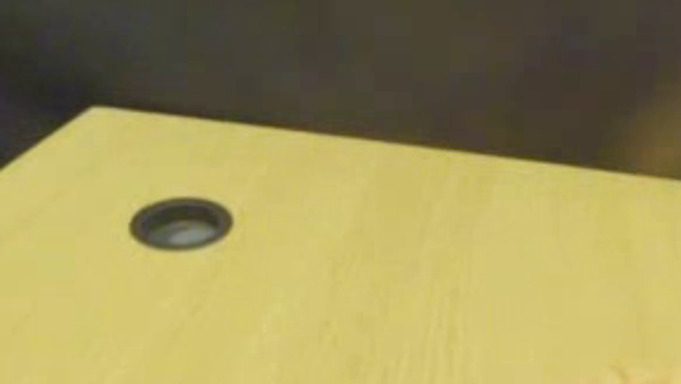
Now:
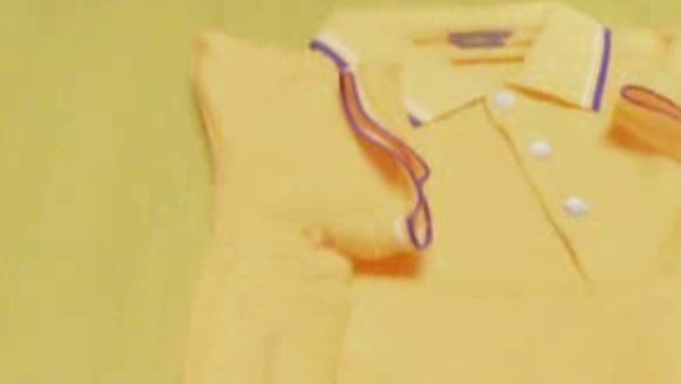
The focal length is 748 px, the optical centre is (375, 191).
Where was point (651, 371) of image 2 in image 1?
out of view
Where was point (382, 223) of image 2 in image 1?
out of view
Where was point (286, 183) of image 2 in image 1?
out of view
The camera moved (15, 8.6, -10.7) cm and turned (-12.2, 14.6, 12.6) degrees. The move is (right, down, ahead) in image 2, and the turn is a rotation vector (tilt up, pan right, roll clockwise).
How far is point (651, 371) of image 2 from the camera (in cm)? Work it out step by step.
Same point in image 1: out of view, so can't triangulate
Depth by eye ≈ 23.8 cm
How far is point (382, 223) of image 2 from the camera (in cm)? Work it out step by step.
Same point in image 1: out of view, so can't triangulate
Depth by eye ≈ 29.6 cm
